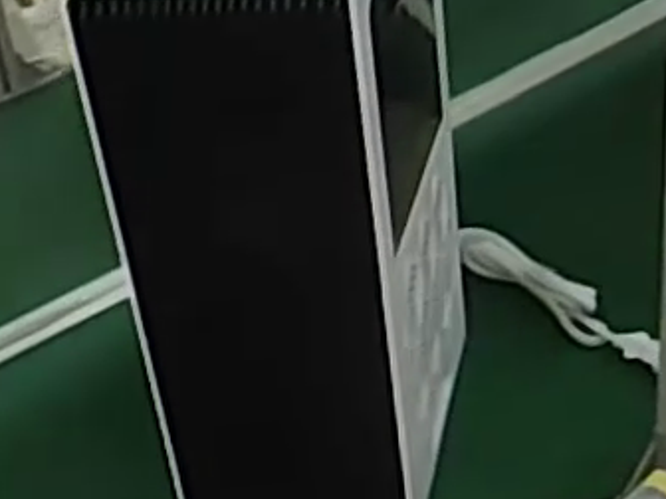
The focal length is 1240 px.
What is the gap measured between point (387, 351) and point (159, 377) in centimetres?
12.7

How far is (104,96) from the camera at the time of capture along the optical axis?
0.586 meters

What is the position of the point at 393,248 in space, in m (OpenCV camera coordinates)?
(0.030, -0.001, 0.621)

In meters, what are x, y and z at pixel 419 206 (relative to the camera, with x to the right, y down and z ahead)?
(0.048, -0.024, 0.700)

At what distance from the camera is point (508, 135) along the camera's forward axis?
101.1cm

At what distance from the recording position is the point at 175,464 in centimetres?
71.1

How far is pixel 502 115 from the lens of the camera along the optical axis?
1.015 meters

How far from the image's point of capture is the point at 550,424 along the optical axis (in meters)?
0.901

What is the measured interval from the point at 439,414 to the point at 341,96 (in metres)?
0.279

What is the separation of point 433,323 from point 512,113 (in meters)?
0.313

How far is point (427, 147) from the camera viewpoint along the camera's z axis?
723 mm

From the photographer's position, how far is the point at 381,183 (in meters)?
0.591

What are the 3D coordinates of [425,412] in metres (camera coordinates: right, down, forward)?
(0.054, 0.096, 0.730)

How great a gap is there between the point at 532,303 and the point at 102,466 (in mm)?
328

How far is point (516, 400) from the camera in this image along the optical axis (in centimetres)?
92.2

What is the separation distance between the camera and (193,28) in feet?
1.836

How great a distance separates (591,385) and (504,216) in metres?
0.200
